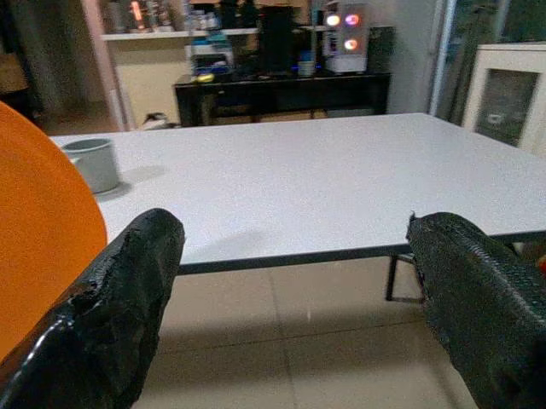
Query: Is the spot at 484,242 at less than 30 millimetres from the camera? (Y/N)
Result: N
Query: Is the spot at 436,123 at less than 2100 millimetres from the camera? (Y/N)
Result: Y
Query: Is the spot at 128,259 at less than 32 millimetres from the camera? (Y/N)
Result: N
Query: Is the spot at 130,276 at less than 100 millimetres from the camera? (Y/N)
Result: Y
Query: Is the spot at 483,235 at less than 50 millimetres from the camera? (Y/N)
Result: N
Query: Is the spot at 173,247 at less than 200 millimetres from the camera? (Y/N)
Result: Y
